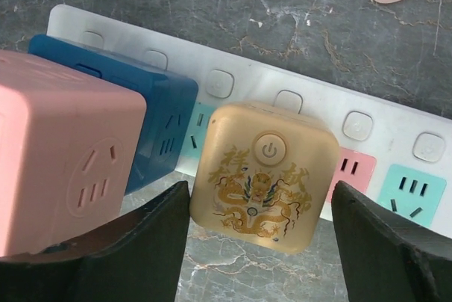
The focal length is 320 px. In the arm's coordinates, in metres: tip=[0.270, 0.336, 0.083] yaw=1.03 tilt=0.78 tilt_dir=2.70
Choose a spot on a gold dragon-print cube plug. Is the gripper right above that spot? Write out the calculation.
Gold dragon-print cube plug: pixel (267, 175)
Spot straight below the gripper: (261, 187)
Error right in the picture ≈ 0.004 m
Error up in the picture ≈ 0.009 m
Picture right, in the arm's axes = (cos(yaw), sin(yaw)) = (cos(1.03), sin(1.03)) = (0.515, 0.857)
Picture up, in the arm's axes = (-sin(yaw), cos(yaw)) = (-0.857, 0.515)
Move = error right * picture right + error up * picture up = 0.004 * (0.515, 0.857) + 0.009 * (-0.857, 0.515) = (-0.006, 0.008) m
New position = tip + move = (0.270, 0.336) + (-0.006, 0.008) = (0.264, 0.344) m
Distance to move = sqrt((-0.006)^2 + 0.008^2) = 0.010 m
Lined up (within 0.02 m)? 0.010 < 0.02, so yes
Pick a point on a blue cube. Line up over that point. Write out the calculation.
Blue cube: pixel (151, 113)
Spot straight below the gripper: (261, 187)
Error right in the picture ≈ -0.048 m
Error up in the picture ≈ 0.034 m
Picture right, in the arm's axes = (cos(yaw), sin(yaw)) = (cos(1.03), sin(1.03)) = (0.515, 0.857)
Picture up, in the arm's axes = (-sin(yaw), cos(yaw)) = (-0.857, 0.515)
Move = error right * picture right + error up * picture up = -0.048 * (0.515, 0.857) + 0.034 * (-0.857, 0.515) = (-0.054, -0.024) m
New position = tip + move = (0.270, 0.336) + (-0.054, -0.024) = (0.216, 0.312) m
Distance to move = sqrt((-0.054)^2 + (-0.024)^2) = 0.059 m
Already lined up (within 0.02 m)? 0.059 >= 0.02, so no
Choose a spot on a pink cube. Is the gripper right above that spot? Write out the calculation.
Pink cube: pixel (32, 146)
Spot straight below the gripper: (261, 187)
Error right in the picture ≈ -0.050 m
Error up in the picture ≈ 0.026 m
Picture right, in the arm's axes = (cos(yaw), sin(yaw)) = (cos(1.03), sin(1.03)) = (0.515, 0.857)
Picture up, in the arm's axes = (-sin(yaw), cos(yaw)) = (-0.857, 0.515)
Move = error right * picture right + error up * picture up = -0.050 * (0.515, 0.857) + 0.026 * (-0.857, 0.515) = (-0.048, -0.029) m
New position = tip + move = (0.270, 0.336) + (-0.048, -0.029) = (0.222, 0.307) m
Distance to move = sqrt((-0.048)^2 + (-0.029)^2) = 0.056 m
Lined up (within 0.02 m)? 0.056 >= 0.02, so no
